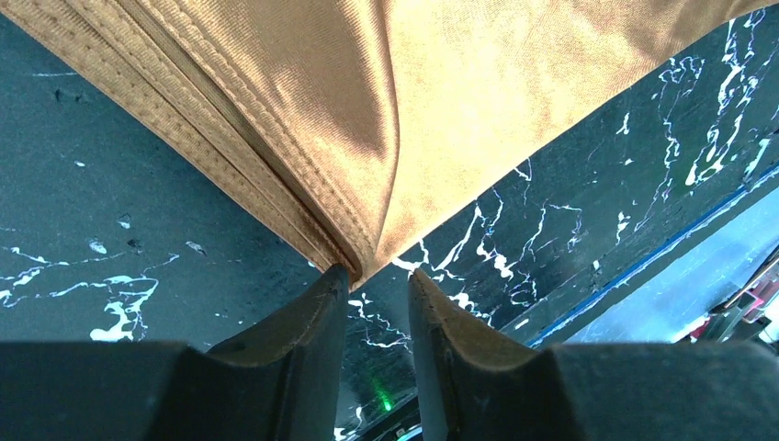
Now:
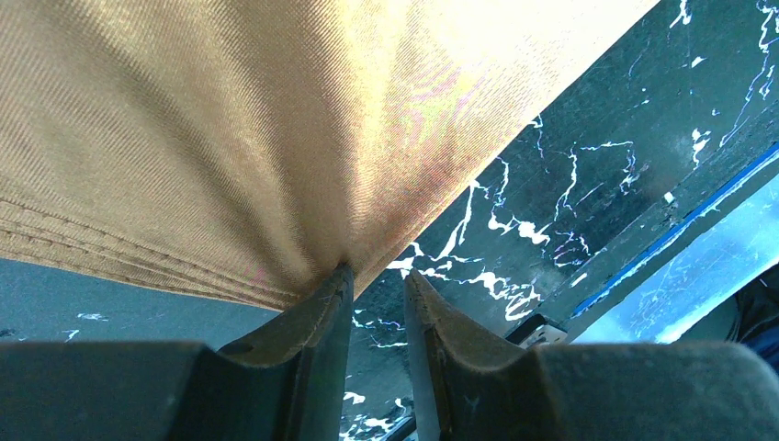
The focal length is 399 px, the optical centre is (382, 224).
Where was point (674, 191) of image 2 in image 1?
[600, 260]
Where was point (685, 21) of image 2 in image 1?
[625, 132]
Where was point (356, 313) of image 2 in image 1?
[365, 303]
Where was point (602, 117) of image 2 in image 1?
[567, 184]
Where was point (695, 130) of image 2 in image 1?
[621, 213]
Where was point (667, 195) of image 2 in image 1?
[595, 262]
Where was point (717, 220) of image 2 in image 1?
[626, 294]
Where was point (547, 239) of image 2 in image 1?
[511, 275]
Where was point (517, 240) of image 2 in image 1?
[491, 269]
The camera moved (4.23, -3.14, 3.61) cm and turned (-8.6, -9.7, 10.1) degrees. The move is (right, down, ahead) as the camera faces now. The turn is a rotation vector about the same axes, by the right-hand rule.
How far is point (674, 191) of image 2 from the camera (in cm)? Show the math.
In image 1: (600, 260)
Lens distortion: small
Corrected for the turn = (600, 260) rotated by (8.6, 9.7, -10.1) degrees = (697, 151)
Parallax in y = 151 - 191 = -40 px
Pixels from centre = 151 - 224 = -73 px
Depth = (focal length * move down - pixels from centre * move ahead) / parallax = (399 * (-3.14) - (-73) * 3.61) / (-40) = (-1252.86 - (-263.53)) / (-40) = -989.33 / (-40) = 24.7 cm
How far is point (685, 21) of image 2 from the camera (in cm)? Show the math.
In image 1: (625, 132)
Lens distortion: small
Corrected for the turn = (625, 132) rotated by (8.6, 9.7, -10.1) degrees = (718, -8)
Parallax in x = 718 - 685 = 33 px
Pixels from centre = 718 - 382 = 336 px
Depth = (focal length * move right - pixels from centre * move ahead) / parallax = (399 * 4.23 - 336 * 3.61) / 33 = (1687.77 - 1212.96) / 33 = 474.81 / 33 = 14.4 cm
